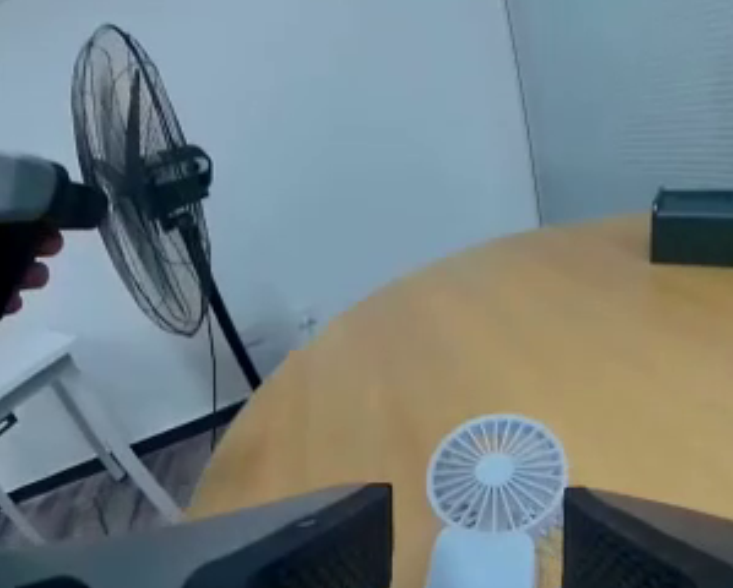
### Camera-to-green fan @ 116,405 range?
not in the image

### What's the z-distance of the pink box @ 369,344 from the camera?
not in frame

